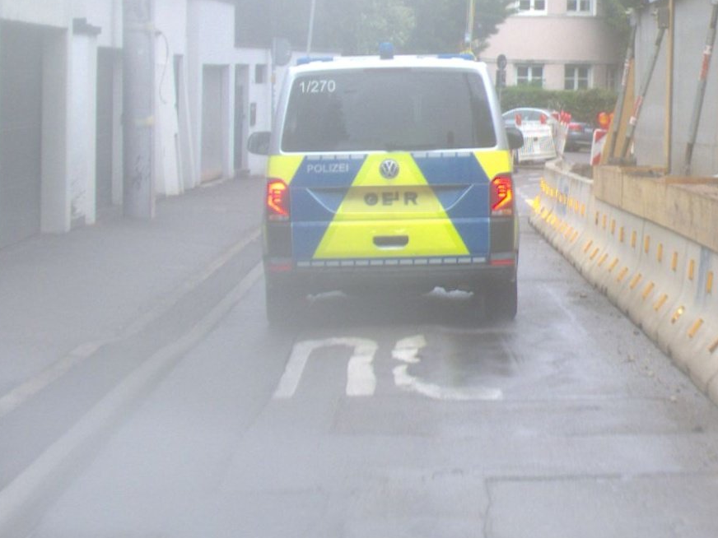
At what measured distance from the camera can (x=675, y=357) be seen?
54.1ft

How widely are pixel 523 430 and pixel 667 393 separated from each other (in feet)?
5.12

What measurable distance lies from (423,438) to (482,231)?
6794 millimetres

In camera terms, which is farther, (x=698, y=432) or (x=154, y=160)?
(x=154, y=160)

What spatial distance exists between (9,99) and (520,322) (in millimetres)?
8254

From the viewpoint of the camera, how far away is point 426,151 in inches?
764

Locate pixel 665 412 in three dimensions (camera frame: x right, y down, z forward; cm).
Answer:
(149, 69, 1365)

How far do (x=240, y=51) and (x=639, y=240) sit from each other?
30.4 metres

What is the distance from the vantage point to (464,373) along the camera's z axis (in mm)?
15707

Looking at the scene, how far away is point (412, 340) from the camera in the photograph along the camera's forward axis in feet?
57.8

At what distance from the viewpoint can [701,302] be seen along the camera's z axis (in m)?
17.7

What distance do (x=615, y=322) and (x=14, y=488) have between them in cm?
925

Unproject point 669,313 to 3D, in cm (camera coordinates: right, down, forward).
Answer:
(216, 31, 1954)

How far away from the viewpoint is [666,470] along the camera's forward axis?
38.5 feet

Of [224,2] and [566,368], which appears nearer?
[566,368]

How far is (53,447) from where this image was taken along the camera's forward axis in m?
11.6

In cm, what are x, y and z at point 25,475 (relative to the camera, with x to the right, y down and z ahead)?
(-126, 78, 1076)

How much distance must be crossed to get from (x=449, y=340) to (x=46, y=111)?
13.6m

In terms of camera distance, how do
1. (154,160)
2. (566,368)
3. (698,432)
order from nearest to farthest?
(698,432) → (566,368) → (154,160)

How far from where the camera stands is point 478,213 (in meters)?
21.7

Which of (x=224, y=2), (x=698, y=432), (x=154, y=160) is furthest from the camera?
(x=224, y=2)

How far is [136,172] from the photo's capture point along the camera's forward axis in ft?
134

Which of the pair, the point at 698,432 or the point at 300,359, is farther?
the point at 300,359
